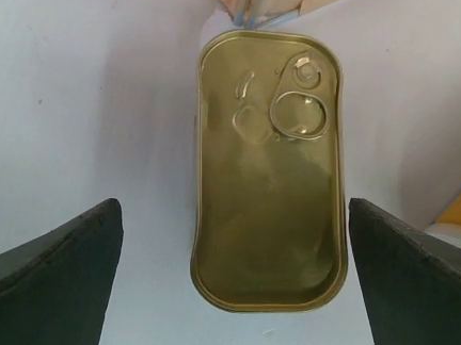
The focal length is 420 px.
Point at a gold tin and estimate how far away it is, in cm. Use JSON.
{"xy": [269, 252], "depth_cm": 13.9}
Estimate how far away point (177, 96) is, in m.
0.198
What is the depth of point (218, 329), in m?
0.184
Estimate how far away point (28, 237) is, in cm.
17.9
